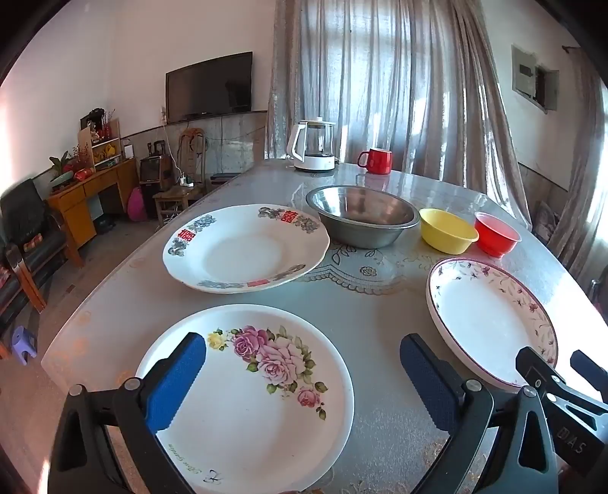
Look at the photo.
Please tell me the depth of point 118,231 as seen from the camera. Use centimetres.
199.5 cm
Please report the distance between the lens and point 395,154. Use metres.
1.648 m
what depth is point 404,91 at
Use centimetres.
130.9 cm
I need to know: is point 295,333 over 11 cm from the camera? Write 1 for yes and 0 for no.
1
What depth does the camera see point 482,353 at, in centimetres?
16.6 cm
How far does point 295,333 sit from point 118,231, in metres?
2.777 m
